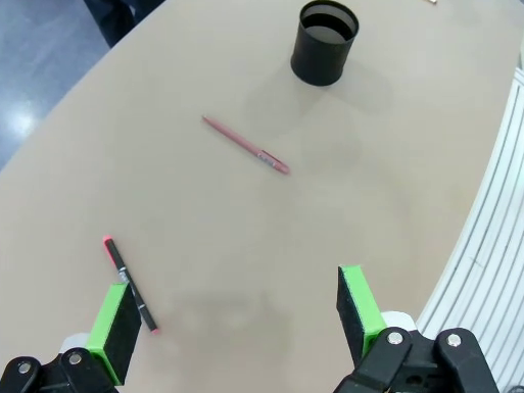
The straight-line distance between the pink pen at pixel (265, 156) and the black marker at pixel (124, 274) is 0.238 m.
